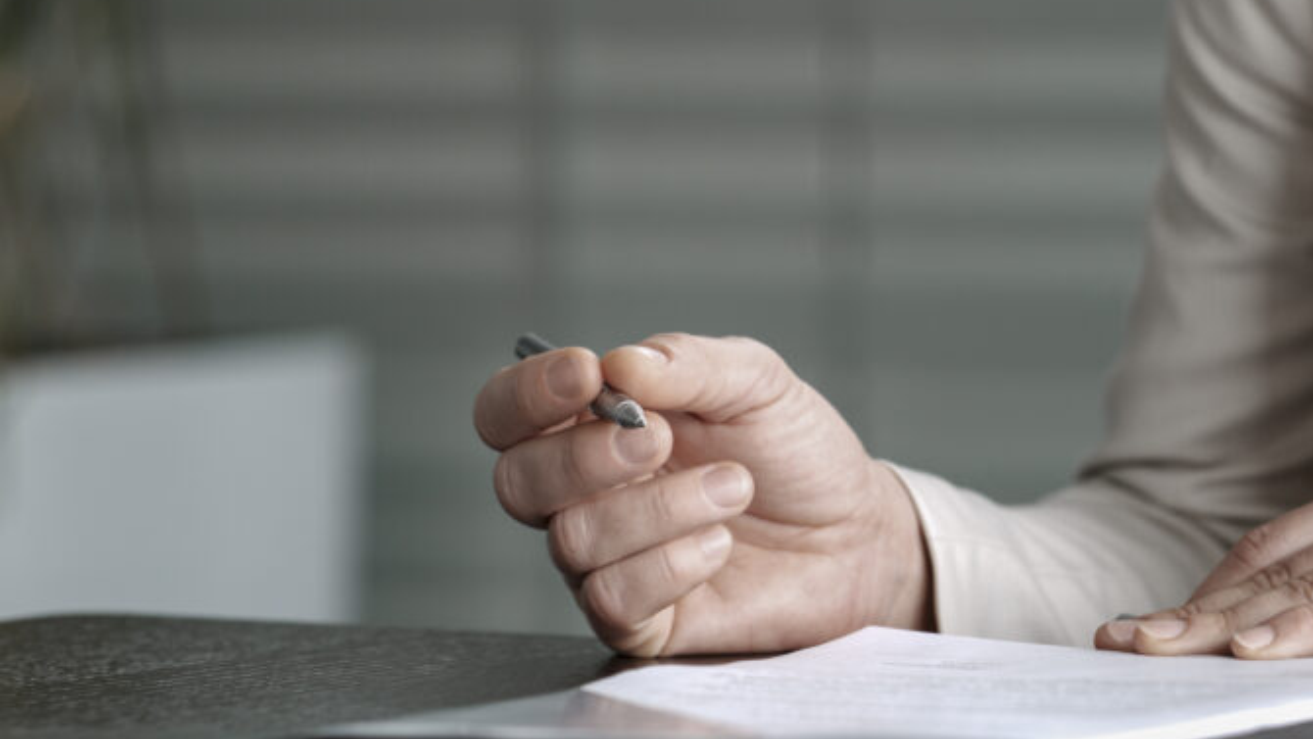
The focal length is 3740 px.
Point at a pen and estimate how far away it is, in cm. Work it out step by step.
Pixel: (600, 400)
Edges: (518, 336), (645, 428)
Apparent size = √((645 - 518)² + (428 - 336)²) = 157 px
Actual size ≈ 4.6 cm
Distance from the camera = focal length × actual size / apparent size = 3740 × 4.6 / 157 = 109.6 cm
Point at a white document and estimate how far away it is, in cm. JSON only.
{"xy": [1033, 692], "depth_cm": 98.5}
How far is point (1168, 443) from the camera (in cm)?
141.6
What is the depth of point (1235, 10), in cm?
142.3
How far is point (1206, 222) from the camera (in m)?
1.44
